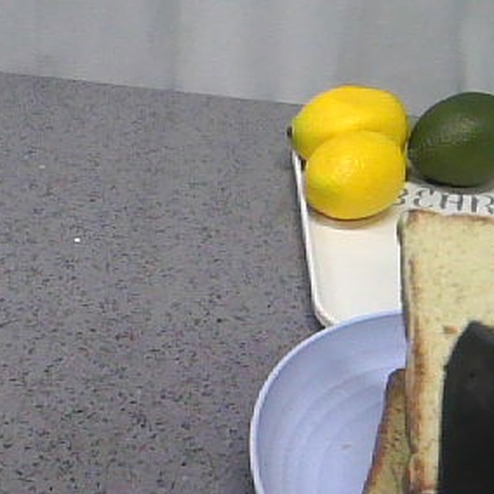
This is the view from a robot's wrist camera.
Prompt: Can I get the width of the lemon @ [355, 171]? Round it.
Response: approximately 6 centimetres

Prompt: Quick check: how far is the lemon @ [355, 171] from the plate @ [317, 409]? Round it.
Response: approximately 20 centimetres

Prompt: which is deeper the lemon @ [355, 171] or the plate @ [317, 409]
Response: the lemon

